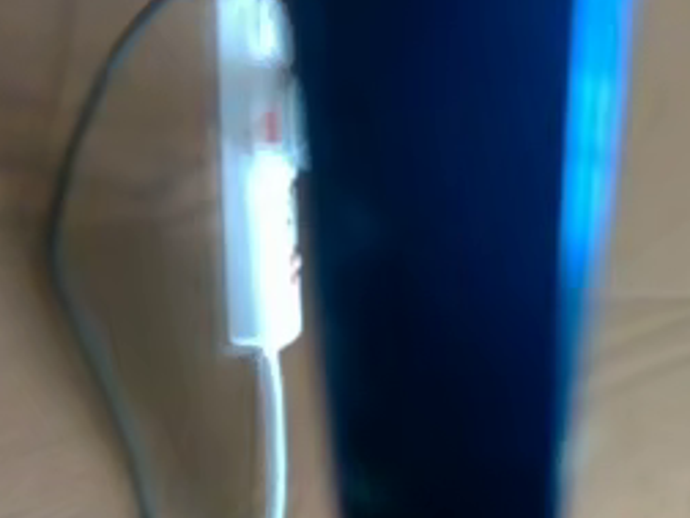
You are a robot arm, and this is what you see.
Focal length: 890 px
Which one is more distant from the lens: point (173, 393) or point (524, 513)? Point (173, 393).
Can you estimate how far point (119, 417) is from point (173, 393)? 0.047 metres.
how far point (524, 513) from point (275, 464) 0.527 metres.
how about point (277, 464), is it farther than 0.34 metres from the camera Yes.
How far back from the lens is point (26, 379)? 0.362 metres.
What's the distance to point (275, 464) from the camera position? 0.569 metres.
